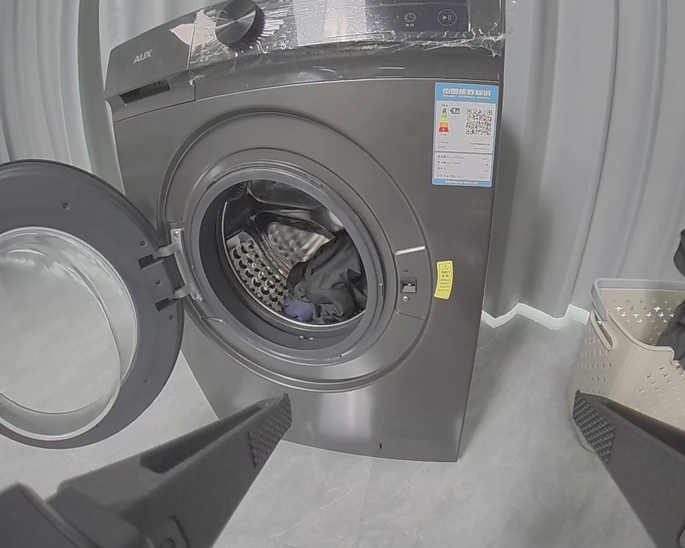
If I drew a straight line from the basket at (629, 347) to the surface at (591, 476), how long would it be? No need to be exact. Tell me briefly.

The basket at (629, 347) and the surface at (591, 476) are 0.34 m apart.

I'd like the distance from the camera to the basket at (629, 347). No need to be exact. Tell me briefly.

From the viewpoint of this photo, the basket at (629, 347) is 0.36 m away.

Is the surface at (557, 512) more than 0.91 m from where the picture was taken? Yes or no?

no

